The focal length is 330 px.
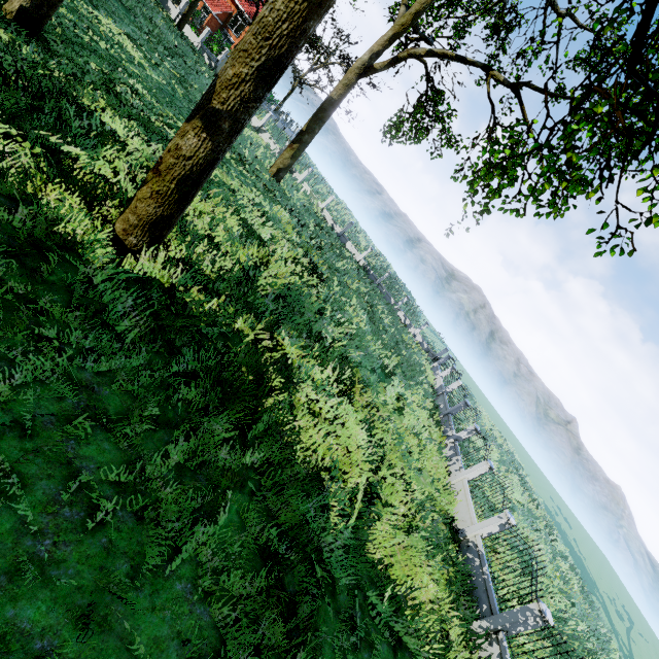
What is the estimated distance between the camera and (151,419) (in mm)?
5586

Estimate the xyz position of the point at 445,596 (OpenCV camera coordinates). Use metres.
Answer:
(3.17, 7.31, 9.02)

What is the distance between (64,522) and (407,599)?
7.64 metres

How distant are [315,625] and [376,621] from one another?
6.34ft

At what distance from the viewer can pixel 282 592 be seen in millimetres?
5418

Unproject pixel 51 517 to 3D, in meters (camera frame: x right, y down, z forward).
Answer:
(-3.25, 2.20, 3.86)

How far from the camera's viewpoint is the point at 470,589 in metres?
10.5

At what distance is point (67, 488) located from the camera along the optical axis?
13.5 feet

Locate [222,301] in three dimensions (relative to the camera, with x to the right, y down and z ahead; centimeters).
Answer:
(-307, -82, 948)

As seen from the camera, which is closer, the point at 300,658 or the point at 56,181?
the point at 300,658

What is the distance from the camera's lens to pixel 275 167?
23953mm

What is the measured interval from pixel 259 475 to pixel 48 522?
11.5 ft

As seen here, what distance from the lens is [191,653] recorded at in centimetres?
413

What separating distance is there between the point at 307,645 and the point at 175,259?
8704mm

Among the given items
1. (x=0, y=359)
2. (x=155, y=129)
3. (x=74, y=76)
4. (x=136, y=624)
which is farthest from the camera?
(x=155, y=129)

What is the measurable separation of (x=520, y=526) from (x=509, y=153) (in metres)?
22.6

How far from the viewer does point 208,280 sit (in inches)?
351

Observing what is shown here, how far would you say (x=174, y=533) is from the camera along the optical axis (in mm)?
4590

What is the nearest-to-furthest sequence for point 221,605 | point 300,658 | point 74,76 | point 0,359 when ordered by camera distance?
1. point 0,359
2. point 221,605
3. point 300,658
4. point 74,76

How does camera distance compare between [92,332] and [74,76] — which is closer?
[92,332]

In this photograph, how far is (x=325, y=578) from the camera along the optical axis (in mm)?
6535

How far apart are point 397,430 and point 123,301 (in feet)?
39.3
